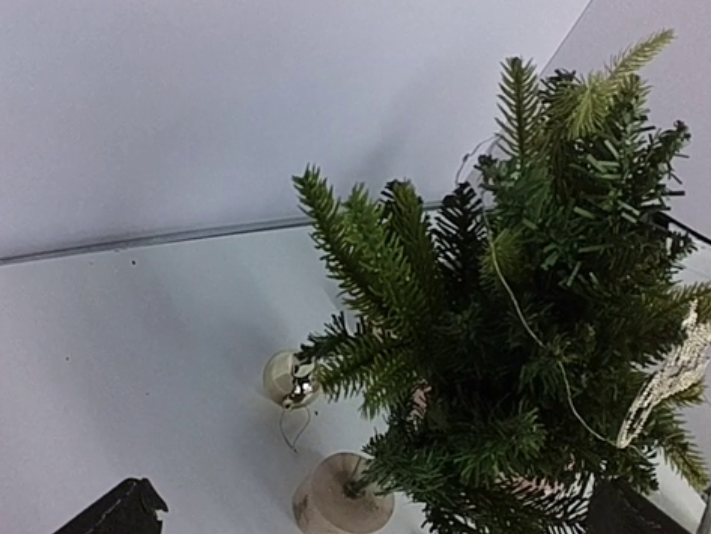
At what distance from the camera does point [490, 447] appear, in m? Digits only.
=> 0.179
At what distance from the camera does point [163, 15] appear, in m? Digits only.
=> 0.375
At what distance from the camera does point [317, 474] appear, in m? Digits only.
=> 0.395
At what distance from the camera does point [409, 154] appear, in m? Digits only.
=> 0.785
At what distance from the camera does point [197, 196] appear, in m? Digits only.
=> 0.570
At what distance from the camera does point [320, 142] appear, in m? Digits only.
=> 0.632
